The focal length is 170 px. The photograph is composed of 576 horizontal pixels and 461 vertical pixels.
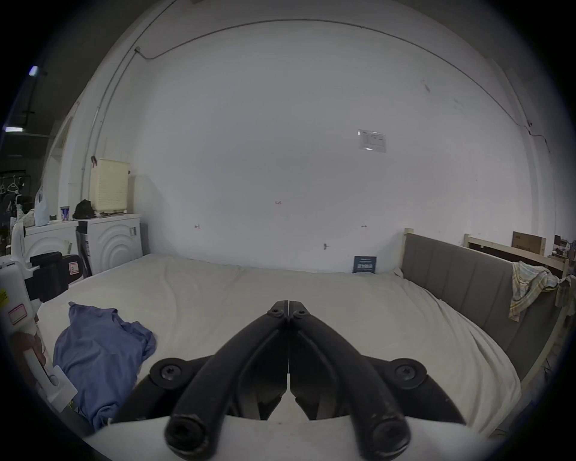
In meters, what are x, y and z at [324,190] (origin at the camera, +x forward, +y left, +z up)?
(1.122, -0.248, 0.277)

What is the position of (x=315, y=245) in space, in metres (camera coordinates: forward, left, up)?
(1.167, -0.192, -0.099)

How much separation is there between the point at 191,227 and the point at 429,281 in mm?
1656

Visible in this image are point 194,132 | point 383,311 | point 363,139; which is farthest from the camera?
point 194,132

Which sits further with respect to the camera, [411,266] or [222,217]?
[222,217]

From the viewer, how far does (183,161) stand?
117.0 cm

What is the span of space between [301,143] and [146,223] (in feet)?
5.129

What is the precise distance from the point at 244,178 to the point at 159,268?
858mm

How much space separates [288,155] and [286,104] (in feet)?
1.416

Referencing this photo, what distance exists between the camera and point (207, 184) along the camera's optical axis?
1178 mm

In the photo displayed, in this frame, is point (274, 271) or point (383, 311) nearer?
point (383, 311)

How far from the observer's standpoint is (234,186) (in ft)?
3.819

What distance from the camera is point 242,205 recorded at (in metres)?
1.176

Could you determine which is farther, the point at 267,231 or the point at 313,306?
the point at 267,231

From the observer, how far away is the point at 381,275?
103.5 cm

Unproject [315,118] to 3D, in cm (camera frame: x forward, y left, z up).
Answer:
(106.1, -20.0, 81.7)

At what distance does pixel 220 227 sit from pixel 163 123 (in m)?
1.239

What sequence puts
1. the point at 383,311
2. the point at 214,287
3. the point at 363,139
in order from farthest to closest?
the point at 363,139
the point at 214,287
the point at 383,311

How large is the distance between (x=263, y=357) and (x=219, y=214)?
4.096ft

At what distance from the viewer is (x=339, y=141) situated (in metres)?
1.072

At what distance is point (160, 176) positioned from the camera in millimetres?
1205

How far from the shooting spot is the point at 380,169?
1071 millimetres

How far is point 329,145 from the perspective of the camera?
3.547ft
